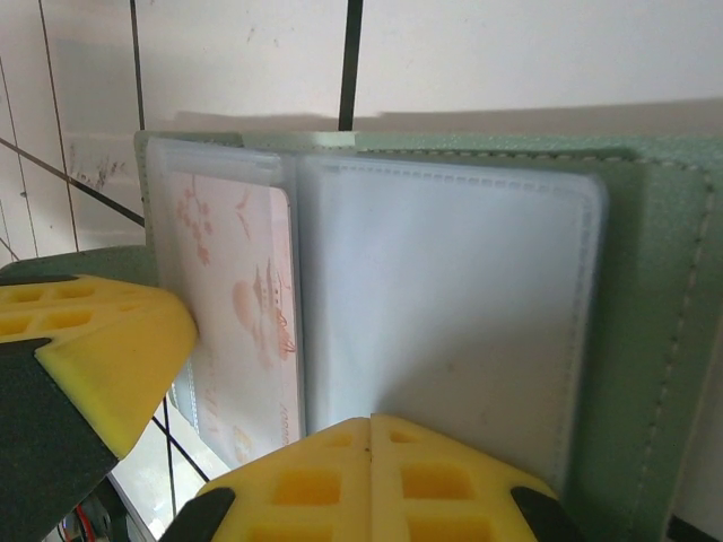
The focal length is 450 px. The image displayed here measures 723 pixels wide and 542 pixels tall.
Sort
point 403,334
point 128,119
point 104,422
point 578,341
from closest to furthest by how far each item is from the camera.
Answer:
point 578,341, point 403,334, point 104,422, point 128,119

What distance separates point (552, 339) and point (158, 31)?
140 millimetres

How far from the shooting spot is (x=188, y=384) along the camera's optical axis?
14.7 centimetres

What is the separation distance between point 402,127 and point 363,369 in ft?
0.16

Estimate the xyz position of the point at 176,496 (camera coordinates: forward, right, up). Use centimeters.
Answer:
(21.7, -9.0, -10.8)

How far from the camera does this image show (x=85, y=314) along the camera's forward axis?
11.4 cm

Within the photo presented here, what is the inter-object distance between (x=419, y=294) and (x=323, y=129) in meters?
0.04

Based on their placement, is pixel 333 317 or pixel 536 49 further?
pixel 333 317

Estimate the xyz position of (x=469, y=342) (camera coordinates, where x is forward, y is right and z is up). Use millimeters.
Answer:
(71, 17, -11)

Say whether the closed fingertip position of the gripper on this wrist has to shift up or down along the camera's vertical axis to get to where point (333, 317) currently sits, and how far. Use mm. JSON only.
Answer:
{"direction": "up", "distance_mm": 26}

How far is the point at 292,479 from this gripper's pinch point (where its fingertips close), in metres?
0.03

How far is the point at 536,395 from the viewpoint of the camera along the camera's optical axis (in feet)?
0.22

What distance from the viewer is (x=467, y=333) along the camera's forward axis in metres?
0.07

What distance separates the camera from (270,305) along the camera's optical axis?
10.1 cm

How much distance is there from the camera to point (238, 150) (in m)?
0.10

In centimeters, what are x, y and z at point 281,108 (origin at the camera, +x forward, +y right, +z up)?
(10.2, -1.8, 3.8)

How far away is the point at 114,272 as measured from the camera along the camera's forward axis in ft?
0.51

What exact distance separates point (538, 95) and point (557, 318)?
32 millimetres

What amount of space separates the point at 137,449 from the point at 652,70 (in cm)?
28.1

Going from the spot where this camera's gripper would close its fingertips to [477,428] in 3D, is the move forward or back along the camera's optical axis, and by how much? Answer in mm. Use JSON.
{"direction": "back", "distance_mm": 19}

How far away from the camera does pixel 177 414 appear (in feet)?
0.63

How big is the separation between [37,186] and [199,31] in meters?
0.22

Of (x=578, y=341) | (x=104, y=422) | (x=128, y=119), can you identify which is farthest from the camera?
(x=128, y=119)

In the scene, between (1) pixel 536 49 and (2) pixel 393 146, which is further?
(2) pixel 393 146

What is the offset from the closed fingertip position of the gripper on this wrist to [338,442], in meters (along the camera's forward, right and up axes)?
(-0.014, -0.006, 0.005)

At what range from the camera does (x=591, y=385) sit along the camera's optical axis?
2.51 inches

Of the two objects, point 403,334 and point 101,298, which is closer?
point 403,334
